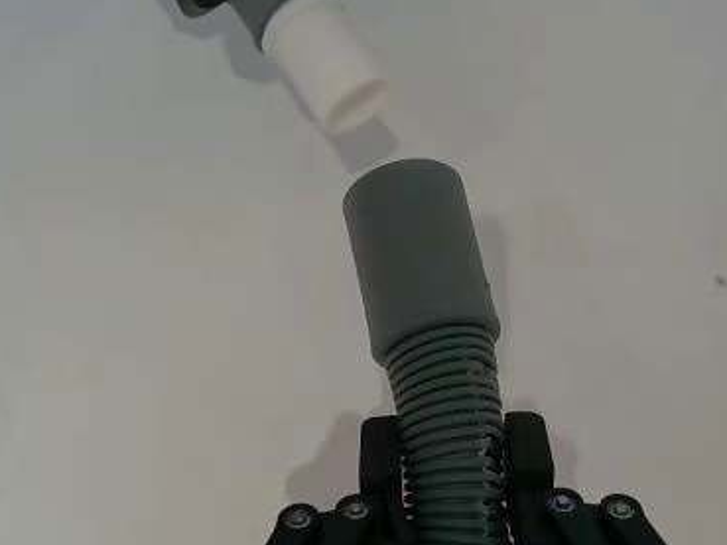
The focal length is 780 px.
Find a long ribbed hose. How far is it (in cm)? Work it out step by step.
Location: (444, 370)
Endpoints: (404, 468), (500, 460)
Span in pixels = √((500 - 404)² + (468 - 460)²) = 96 px
Actual span ≈ 2.0 cm
Depth = focal length · actual span / span in pixels = 780 · 2.0 / 96 = 16.2 cm
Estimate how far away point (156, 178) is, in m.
0.275
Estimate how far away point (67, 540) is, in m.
0.227
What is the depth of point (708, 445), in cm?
28.4
